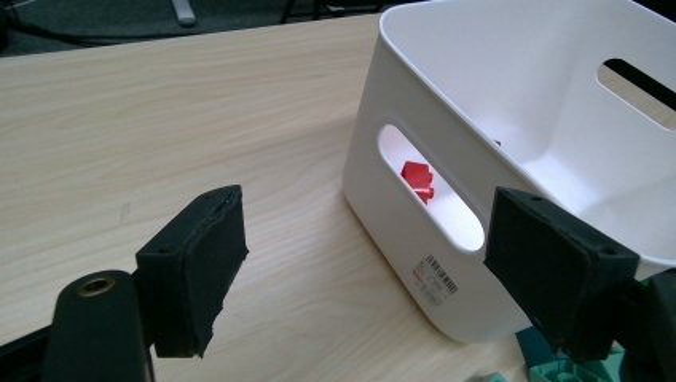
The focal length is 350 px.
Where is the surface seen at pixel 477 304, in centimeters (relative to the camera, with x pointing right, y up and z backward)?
(7.6, -6.2, -18.5)

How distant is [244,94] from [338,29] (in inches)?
7.56

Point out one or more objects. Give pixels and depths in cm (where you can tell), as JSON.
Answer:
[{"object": "bin", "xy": [480, 104], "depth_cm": 34.5}, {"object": "red brick", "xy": [415, 177]}]

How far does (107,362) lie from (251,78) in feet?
1.173

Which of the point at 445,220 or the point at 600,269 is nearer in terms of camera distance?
the point at 600,269

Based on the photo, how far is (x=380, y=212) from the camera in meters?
0.235

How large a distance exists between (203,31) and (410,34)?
157.2 centimetres

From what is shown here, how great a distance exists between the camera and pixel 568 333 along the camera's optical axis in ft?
0.220

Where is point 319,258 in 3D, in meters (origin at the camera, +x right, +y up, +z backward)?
(-0.012, -0.051, -0.257)

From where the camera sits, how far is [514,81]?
33.4cm

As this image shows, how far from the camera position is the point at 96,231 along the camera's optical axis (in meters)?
0.240

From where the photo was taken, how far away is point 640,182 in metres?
0.306

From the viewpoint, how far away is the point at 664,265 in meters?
0.114

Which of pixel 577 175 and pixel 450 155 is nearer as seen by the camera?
pixel 450 155

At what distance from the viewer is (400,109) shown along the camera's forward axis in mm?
180

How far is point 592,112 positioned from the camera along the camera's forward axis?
0.322 metres

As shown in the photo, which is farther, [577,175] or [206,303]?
[577,175]

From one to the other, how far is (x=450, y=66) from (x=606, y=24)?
15.1 centimetres
